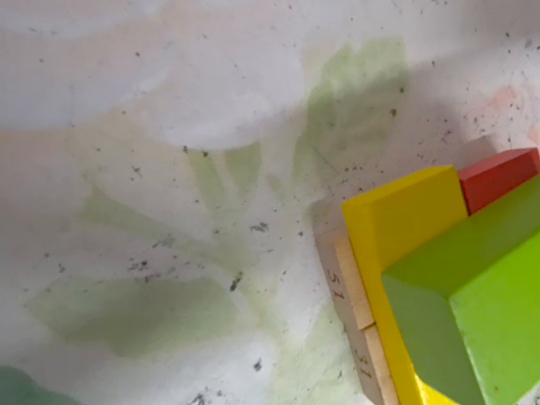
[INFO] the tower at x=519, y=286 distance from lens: 9.8 centimetres
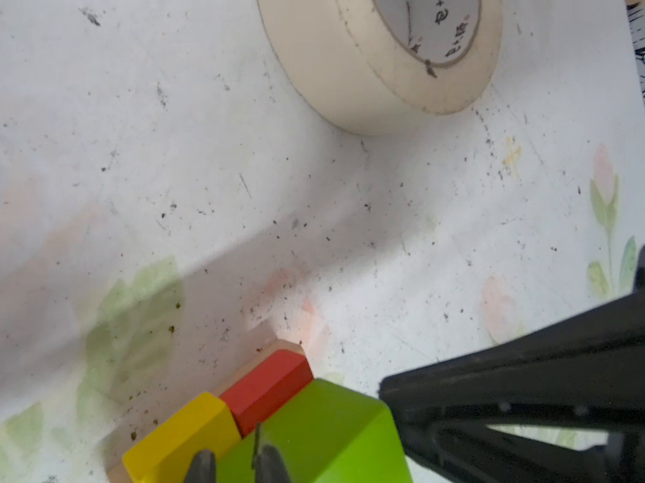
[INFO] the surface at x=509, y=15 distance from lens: 30.6 centimetres
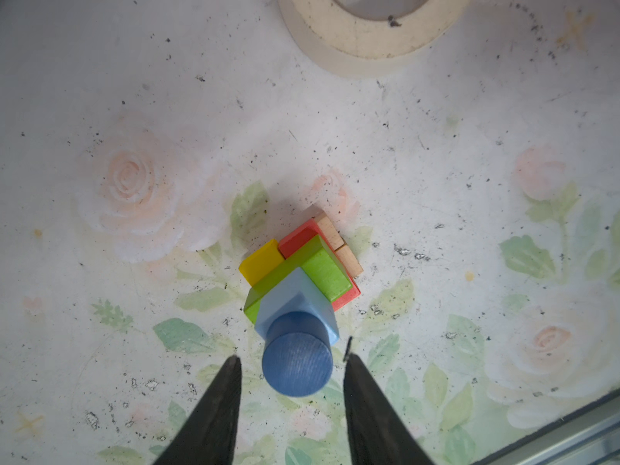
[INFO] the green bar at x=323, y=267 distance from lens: 15.1 centimetres
